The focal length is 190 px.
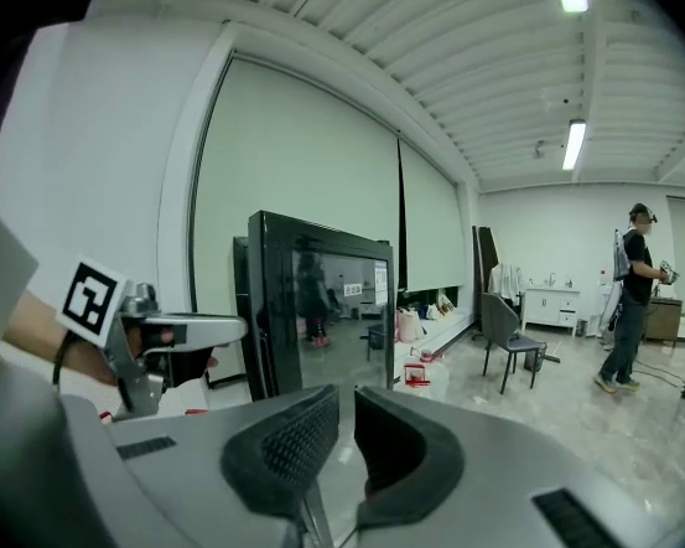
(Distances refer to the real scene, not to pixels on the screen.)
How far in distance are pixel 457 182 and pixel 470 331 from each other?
260.0 cm

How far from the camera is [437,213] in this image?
93.61 inches

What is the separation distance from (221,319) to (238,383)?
3.163ft

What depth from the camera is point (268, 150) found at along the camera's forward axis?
1002 mm

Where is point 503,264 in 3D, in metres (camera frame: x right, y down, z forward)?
(2.406, -0.191, 2.303)

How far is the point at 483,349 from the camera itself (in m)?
2.023

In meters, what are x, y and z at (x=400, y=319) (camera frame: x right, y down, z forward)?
(0.510, 0.390, 1.560)

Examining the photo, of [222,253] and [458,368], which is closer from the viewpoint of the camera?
[222,253]

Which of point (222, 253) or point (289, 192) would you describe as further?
point (289, 192)

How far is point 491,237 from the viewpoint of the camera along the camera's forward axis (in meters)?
2.654

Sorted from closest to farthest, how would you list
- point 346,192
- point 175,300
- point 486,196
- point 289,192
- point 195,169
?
point 175,300 < point 195,169 < point 289,192 < point 346,192 < point 486,196

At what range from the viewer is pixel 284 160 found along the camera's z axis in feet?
3.513

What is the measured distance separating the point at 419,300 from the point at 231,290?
7.719 ft

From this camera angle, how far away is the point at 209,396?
749mm

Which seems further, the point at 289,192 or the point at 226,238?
the point at 289,192

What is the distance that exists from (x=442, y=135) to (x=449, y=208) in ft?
3.535

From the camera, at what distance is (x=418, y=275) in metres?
2.011

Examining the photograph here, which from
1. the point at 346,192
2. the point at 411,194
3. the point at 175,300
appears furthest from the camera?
the point at 411,194

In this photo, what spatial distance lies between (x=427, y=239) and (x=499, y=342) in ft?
4.576

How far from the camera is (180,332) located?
150mm

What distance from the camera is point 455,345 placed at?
224.0 centimetres

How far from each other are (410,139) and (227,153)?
205.3 cm

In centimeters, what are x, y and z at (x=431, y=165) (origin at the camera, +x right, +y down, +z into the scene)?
(124.7, -156.0, 234.9)
